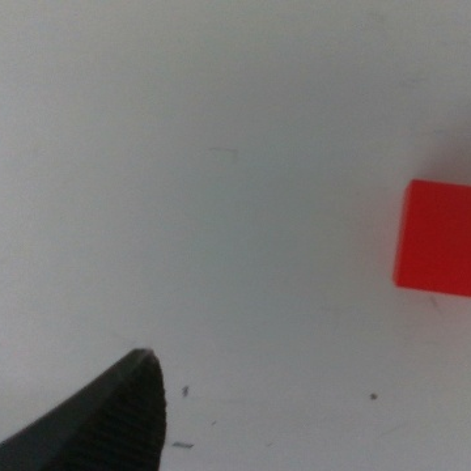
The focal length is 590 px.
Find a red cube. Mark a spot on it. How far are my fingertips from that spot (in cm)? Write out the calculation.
Where the fingertips would meet: pixel (337, 398), depth ≈ 11.9 cm
Red cube: pixel (459, 223), depth ≈ 26.2 cm
Ahead = object depth - fingertip depth = 26.2 - 11.9 = 14.3 cm
Right of the fingertips ≈ 6.3 cm
Down from the fingertips ≈ -3.9 cm
Total distance = √(ahead² + right² + down²) = √(14.3² + 6.3² + (-3.9)²) = 16.1 cm
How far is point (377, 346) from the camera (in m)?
0.31
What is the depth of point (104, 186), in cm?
33.3
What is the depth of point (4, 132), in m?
0.34
